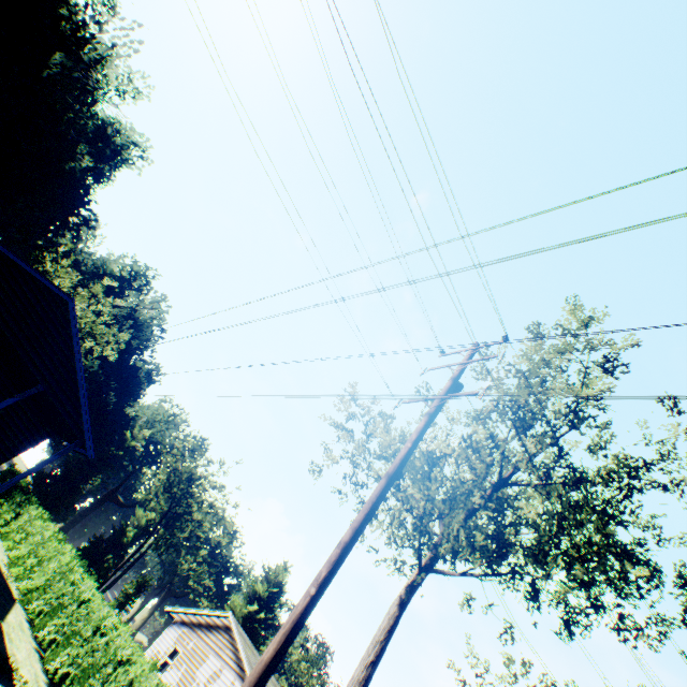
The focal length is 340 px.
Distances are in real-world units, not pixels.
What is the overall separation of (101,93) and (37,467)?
57.8m

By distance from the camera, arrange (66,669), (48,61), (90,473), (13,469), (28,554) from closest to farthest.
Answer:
1. (66,669)
2. (28,554)
3. (48,61)
4. (13,469)
5. (90,473)

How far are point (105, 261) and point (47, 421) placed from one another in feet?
199

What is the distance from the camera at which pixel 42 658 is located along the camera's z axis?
13.0m

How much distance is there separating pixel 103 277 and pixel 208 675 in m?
68.3

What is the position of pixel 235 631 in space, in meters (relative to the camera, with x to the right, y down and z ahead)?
(-7.18, 19.19, 22.88)

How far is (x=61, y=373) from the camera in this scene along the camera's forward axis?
1307 cm

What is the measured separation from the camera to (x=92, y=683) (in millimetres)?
10734

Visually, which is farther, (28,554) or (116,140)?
(116,140)

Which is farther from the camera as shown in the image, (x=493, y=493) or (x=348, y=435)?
(x=348, y=435)

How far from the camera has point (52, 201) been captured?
46.6 meters

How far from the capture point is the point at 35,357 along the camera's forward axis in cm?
1256

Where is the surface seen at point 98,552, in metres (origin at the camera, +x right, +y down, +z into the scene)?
(-45.70, 38.90, 64.00)

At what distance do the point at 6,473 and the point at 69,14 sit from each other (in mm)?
49634

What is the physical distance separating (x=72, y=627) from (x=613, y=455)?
22.3 m

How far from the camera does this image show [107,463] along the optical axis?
7506cm

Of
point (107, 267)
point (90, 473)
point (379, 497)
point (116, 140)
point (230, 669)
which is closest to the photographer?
point (379, 497)

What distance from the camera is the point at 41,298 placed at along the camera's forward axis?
12.8 meters

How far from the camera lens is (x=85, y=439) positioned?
1299cm

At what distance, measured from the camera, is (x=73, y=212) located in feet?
148

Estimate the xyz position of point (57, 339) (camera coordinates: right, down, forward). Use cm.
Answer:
(-1089, -14, 1307)

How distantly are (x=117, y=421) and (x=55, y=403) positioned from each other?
4974cm

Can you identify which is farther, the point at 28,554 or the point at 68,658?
the point at 28,554
